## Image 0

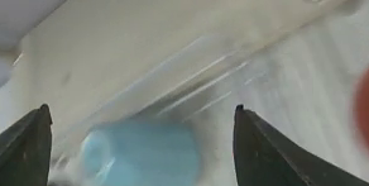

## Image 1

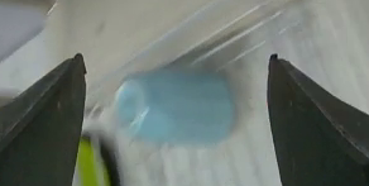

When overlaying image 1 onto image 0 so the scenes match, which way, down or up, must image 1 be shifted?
down

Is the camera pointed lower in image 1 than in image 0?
yes

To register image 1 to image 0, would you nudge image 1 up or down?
down

